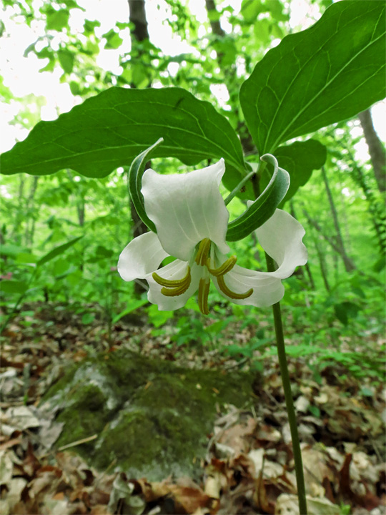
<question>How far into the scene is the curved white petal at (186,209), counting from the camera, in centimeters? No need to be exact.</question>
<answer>12</answer>
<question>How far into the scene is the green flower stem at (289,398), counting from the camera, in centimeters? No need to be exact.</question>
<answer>17</answer>
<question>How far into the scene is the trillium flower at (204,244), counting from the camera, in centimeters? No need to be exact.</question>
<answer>14</answer>
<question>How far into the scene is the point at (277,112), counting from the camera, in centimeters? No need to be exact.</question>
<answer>19</answer>
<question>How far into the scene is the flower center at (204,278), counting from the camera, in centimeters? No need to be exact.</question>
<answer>16</answer>
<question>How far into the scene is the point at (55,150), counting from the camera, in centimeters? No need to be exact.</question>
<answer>19</answer>
